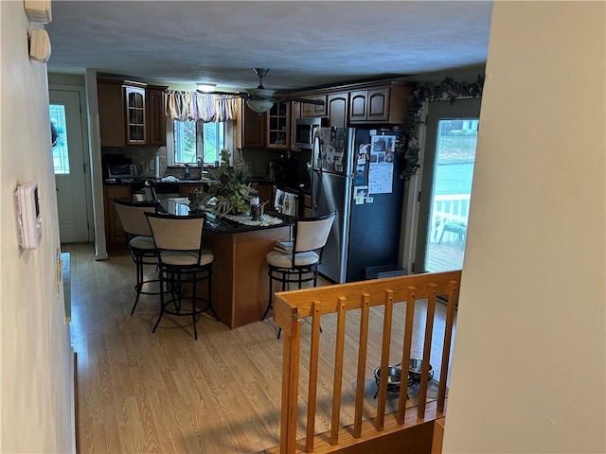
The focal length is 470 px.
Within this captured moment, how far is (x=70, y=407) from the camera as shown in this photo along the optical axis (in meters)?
2.23

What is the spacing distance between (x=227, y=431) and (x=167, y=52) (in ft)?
9.52

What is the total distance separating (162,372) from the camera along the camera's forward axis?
130 inches

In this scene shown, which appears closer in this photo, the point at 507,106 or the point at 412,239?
the point at 507,106

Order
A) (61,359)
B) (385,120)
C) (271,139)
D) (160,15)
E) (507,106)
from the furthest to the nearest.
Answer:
(271,139) > (385,120) > (160,15) > (61,359) > (507,106)

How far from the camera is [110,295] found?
4684 millimetres

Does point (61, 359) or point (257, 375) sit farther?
point (257, 375)

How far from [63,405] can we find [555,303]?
1.68m

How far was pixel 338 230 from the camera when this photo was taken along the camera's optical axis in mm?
5109

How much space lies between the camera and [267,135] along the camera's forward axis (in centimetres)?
711

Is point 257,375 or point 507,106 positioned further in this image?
point 257,375

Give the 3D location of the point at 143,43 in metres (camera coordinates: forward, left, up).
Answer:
(3.45, 1.18, 1.35)

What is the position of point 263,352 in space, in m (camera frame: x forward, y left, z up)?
(3.65, 0.31, -0.98)

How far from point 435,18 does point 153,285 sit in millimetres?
3799

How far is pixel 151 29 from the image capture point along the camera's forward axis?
2932 millimetres

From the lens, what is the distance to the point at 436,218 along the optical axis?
4.99 metres

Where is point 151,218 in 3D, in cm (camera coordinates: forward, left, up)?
(355, 115, 6)

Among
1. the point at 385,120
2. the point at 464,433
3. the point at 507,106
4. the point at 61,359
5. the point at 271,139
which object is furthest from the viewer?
the point at 271,139

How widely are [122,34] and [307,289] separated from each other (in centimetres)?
220

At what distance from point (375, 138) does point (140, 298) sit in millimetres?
2898

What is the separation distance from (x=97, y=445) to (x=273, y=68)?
138 inches

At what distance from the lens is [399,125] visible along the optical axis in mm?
5082

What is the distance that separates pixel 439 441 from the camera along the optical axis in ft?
5.94
